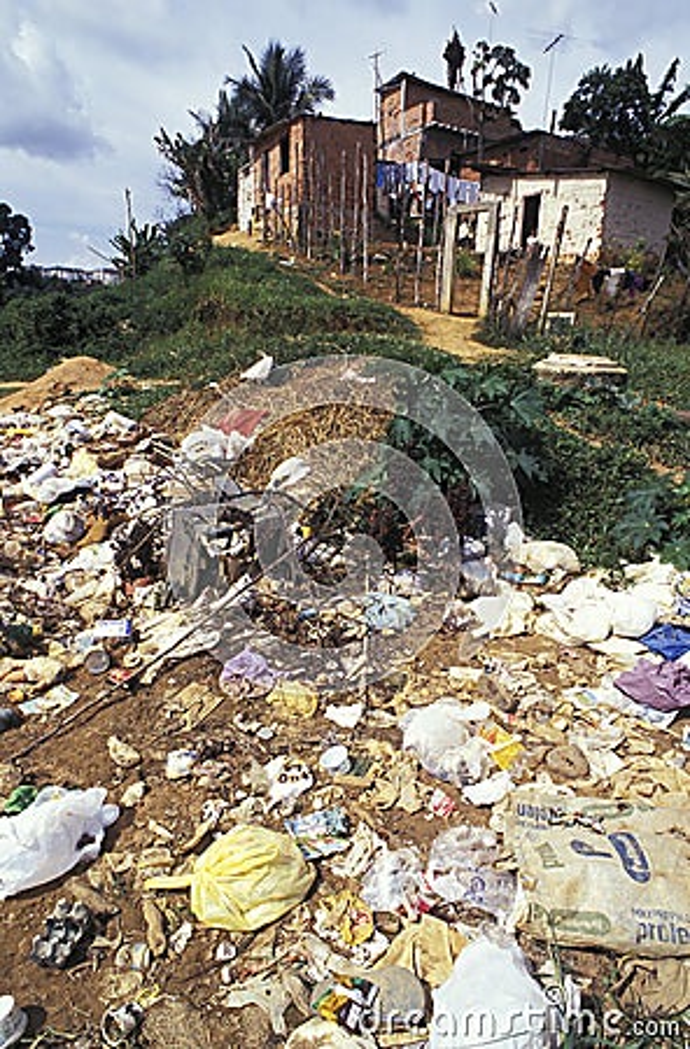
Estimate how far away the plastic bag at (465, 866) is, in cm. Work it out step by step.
Edges: (471, 825), (471, 909)
Physical size ≈ 22.7 cm
Size in the image = 909 - 825 = 84 px
Focal length ≈ 710 px
Depth = focal length * physical size / size in the image = 710 * 22.7 / 84 = 191.9 cm
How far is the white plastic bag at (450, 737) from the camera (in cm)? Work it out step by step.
Edges: (402, 744), (485, 745)
Physical size ≈ 27.8 cm
Size in the image = sqrt((485 - 402)^2 + (745 - 744)^2) = 83 px
Depth = focal length * physical size / size in the image = 710 * 27.8 / 83 = 237.8 cm
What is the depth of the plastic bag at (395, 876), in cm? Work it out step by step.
Edges: (391, 850), (391, 913)
Physical size ≈ 16.9 cm
Size in the image = 913 - 850 = 63 px
Depth = focal length * physical size / size in the image = 710 * 16.9 / 63 = 190.5 cm
